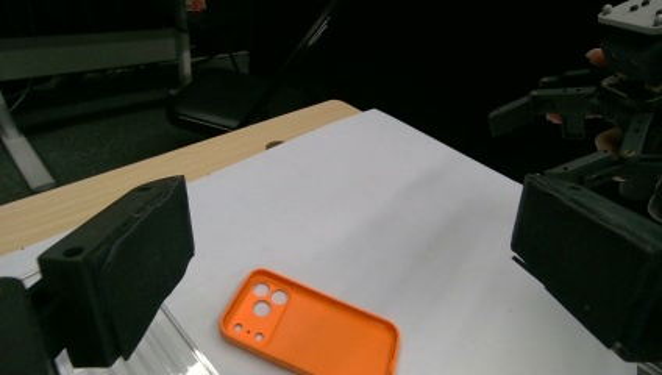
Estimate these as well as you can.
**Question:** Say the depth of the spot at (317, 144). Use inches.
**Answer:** 21.9 inches

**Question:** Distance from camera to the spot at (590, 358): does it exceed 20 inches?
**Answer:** No

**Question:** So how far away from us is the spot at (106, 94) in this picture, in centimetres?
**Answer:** 174.7 centimetres

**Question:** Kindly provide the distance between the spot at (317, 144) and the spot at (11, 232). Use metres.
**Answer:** 0.390 metres

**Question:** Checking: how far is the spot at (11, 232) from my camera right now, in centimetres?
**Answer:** 34.9 centimetres

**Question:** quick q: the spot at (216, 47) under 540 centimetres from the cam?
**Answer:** Yes

